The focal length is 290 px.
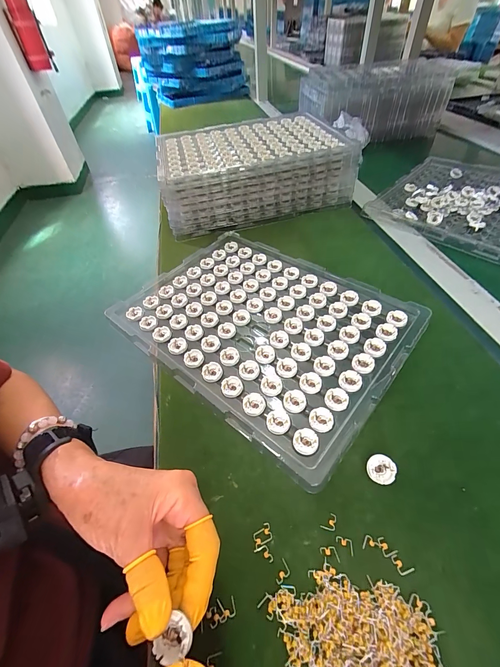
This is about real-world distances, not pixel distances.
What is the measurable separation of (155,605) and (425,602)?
181 millimetres

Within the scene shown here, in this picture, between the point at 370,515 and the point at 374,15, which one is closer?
the point at 370,515

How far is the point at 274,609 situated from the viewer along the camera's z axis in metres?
0.204

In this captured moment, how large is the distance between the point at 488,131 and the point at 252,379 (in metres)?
1.053

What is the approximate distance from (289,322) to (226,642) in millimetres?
290

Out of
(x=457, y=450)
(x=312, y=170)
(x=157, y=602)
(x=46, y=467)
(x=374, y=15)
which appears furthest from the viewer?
(x=374, y=15)

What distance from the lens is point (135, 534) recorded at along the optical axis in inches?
7.20

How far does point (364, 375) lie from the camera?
1.022ft

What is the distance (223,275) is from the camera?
0.452 meters

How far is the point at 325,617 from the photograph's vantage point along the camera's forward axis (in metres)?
0.194

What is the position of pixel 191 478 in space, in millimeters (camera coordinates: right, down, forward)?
(-43, 106, 213)

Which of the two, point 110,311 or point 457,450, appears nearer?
point 457,450

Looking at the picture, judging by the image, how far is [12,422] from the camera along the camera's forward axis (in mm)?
292

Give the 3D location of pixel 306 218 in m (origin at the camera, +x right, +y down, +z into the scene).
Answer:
(0.107, -0.218, 0.550)

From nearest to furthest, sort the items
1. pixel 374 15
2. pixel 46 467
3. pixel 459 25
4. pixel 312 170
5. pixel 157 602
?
pixel 157 602 → pixel 46 467 → pixel 312 170 → pixel 374 15 → pixel 459 25

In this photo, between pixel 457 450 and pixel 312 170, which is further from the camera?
pixel 312 170

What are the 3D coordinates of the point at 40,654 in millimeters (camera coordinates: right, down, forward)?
(-173, 264, 239)

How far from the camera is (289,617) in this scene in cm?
20.1

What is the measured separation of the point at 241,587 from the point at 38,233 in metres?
2.563

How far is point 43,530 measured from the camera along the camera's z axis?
0.289 meters

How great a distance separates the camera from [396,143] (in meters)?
0.837

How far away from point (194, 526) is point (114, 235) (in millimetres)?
2289

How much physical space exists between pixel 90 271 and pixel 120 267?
0.620 feet
